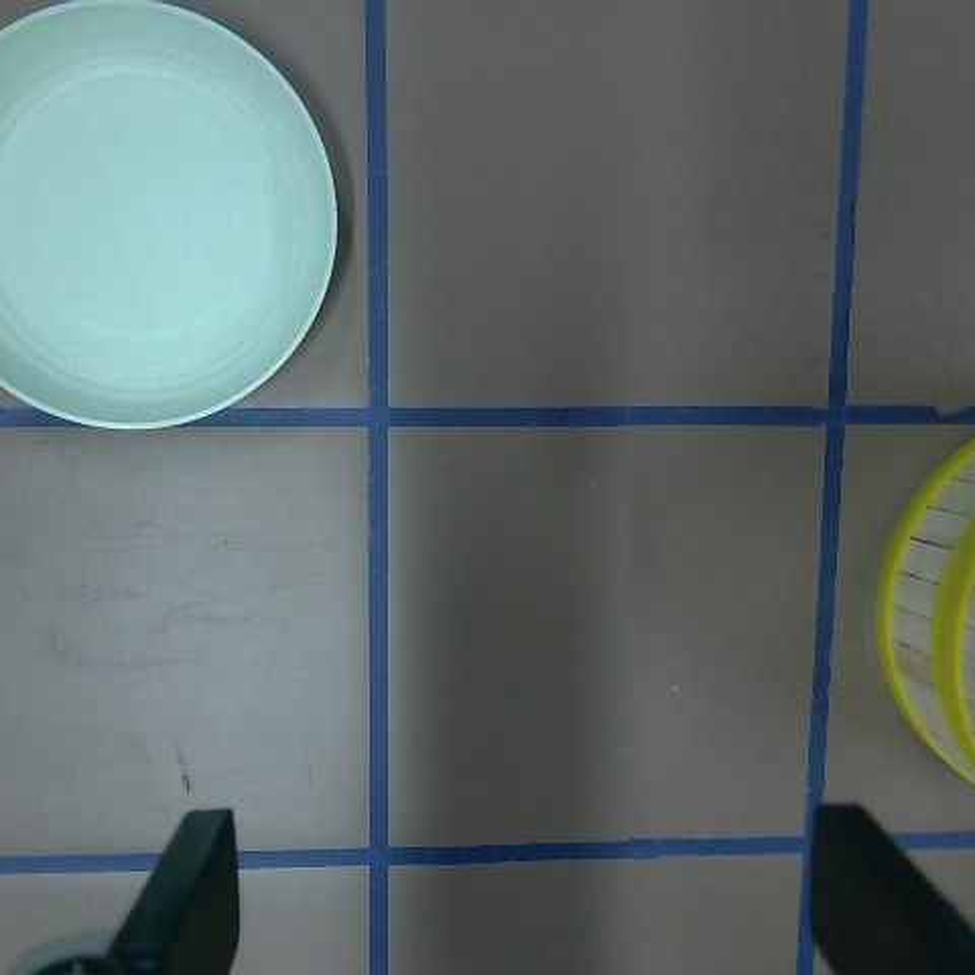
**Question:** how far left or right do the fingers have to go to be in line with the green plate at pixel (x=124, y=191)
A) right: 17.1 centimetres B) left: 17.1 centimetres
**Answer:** B

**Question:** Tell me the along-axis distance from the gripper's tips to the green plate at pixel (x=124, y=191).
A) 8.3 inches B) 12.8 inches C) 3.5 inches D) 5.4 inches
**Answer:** B

